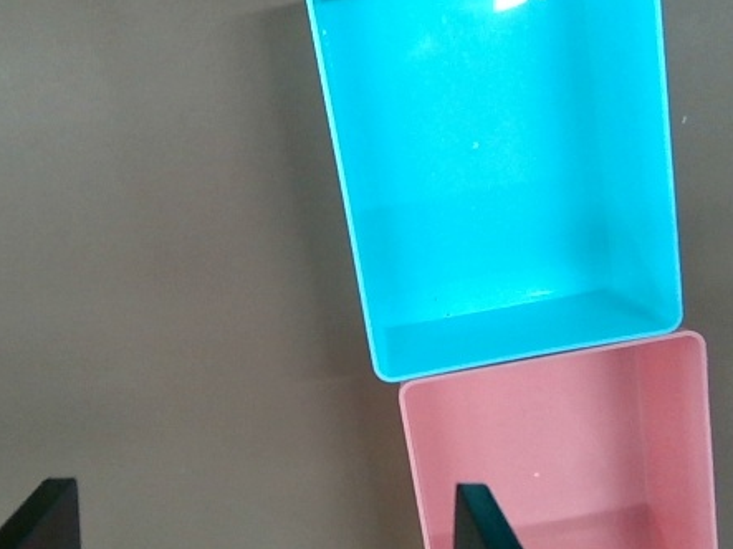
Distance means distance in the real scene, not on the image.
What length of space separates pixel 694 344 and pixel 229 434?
411mm

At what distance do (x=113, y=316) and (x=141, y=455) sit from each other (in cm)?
14.2

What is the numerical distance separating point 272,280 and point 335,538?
272mm

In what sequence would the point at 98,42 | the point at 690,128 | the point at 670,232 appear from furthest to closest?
the point at 690,128 > the point at 98,42 > the point at 670,232

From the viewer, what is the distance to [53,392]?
1.933 feet

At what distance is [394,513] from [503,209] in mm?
315

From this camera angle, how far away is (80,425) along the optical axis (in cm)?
59.8

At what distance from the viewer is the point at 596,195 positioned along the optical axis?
581 mm

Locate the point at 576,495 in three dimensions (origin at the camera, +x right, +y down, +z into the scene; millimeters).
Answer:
(205, 217, 649)

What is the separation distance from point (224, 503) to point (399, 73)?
0.440 metres

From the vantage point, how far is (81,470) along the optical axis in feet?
1.998

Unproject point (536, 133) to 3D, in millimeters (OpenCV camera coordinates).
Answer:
(146, -123, 565)

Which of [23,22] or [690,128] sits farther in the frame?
[690,128]

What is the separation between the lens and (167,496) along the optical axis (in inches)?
24.44

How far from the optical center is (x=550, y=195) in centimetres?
57.8

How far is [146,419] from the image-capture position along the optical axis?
0.601 m

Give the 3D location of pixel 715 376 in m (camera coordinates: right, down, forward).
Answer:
(0.326, 0.095, 0.627)

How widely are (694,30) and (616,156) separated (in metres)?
0.128

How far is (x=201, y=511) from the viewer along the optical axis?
0.627 meters

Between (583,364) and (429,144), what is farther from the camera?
(583,364)

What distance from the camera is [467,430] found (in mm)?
625

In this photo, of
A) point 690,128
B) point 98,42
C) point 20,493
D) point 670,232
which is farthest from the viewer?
point 20,493

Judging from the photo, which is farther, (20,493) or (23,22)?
(20,493)
